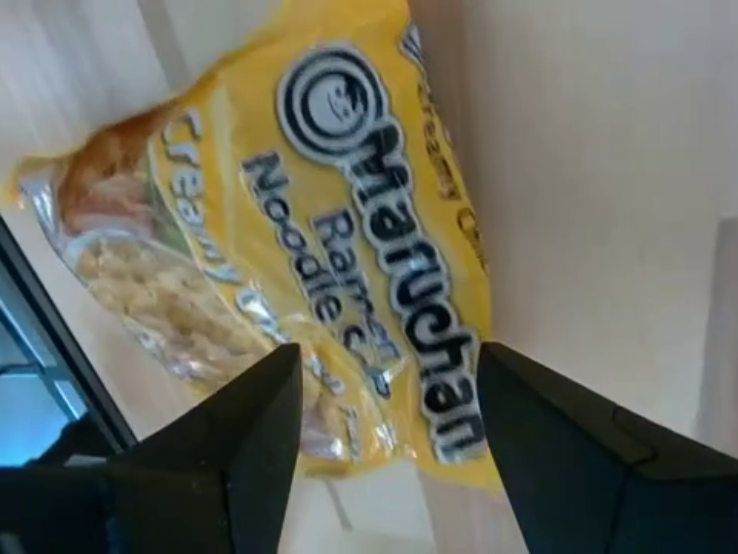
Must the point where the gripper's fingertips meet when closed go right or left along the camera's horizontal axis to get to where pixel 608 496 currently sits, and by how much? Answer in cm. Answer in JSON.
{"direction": "right", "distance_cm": 2.4}

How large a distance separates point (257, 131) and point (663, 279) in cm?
10.8

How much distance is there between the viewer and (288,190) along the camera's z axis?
10.2 cm

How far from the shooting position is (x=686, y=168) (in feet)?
0.384

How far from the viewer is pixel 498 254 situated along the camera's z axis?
0.463 ft

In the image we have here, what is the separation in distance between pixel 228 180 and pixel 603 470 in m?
0.083

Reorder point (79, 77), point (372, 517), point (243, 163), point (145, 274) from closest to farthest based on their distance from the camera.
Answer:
point (243, 163) < point (145, 274) < point (79, 77) < point (372, 517)

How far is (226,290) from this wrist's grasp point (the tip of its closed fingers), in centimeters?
4.4

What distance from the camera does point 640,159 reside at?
11.9cm

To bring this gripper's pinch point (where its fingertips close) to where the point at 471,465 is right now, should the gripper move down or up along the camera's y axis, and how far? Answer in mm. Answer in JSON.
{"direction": "down", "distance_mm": 28}

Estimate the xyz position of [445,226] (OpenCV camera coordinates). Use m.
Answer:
(0.016, -0.011, 0.108)

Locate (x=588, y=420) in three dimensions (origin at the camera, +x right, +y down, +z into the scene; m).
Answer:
(0.030, 0.020, 0.070)

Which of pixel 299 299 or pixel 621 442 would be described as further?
pixel 299 299

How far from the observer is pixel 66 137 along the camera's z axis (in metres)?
0.162

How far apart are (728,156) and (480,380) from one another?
0.075 m

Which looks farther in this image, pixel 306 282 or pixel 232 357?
pixel 232 357

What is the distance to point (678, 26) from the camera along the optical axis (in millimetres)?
104

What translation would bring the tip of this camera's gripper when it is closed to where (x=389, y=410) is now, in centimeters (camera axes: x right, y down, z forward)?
(0.0, 1.4, 1.3)

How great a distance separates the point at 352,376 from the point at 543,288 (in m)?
0.061

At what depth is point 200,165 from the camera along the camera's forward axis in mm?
102

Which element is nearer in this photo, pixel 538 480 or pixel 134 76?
pixel 538 480

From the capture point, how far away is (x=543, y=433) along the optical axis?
3.04 inches

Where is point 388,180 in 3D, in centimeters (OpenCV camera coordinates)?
(0.4, -2.0, 10.3)

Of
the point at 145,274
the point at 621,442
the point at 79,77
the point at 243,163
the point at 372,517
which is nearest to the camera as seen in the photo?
the point at 621,442

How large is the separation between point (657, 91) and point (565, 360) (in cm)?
7.9

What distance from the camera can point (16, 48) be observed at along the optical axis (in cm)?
14.8

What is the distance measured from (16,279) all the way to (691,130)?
0.243m
